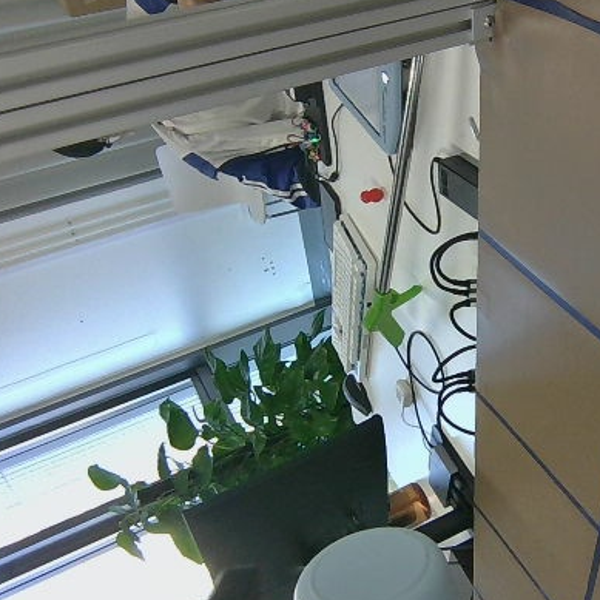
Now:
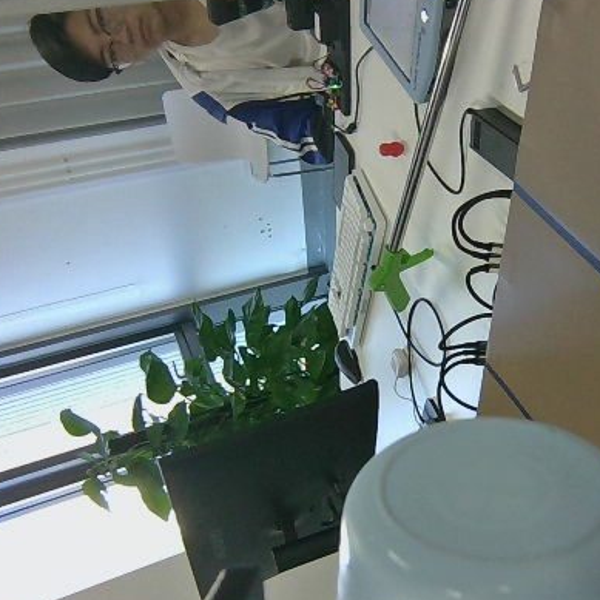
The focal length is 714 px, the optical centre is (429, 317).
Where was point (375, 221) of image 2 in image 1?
[365, 262]
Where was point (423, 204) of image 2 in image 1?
[405, 244]
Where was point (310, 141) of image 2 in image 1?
[299, 187]
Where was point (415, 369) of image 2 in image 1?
[419, 397]
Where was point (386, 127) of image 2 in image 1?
[365, 175]
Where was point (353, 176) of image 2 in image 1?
[341, 221]
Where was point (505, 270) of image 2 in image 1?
[481, 307]
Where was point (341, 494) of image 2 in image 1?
[360, 525]
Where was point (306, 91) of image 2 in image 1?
[289, 142]
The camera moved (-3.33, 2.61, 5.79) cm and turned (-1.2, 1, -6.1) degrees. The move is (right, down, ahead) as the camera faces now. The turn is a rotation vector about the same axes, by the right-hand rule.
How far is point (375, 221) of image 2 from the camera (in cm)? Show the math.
Same point in image 1: (365, 262)
Lens distortion: small
With the camera's turn undone = (365, 262) rotated by (1.2, -1, 6.1) degrees = (359, 240)
Parallax in y = 240 − 221 = 19 px
Pixels from centre = 240 − 317 = -77 px
Depth = (focal length × move down − pixels from centre × move ahead) / parallax = (714 × 2.61 − (-77) × 5.79) / 19 = (1863.54 − (-445.83)) / 19 = 2309.37 / 19 = 121.5 cm
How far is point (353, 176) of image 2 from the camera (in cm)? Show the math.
Same point in image 1: (341, 221)
Lens distortion: small
With the camera's turn undone = (341, 221) rotated by (1.2, -1, 6.1) degrees = (340, 196)
Parallax in y = 196 − 176 = 20 px
Pixels from centre = 196 − 317 = -121 px
Depth = (focal length × move down − pixels from centre × move ahead) / parallax = (714 × 2.61 − (-121) × 5.79) / 20 = (1863.54 − (-700.59)) / 20 = 2564.13 / 20 = 128.2 cm
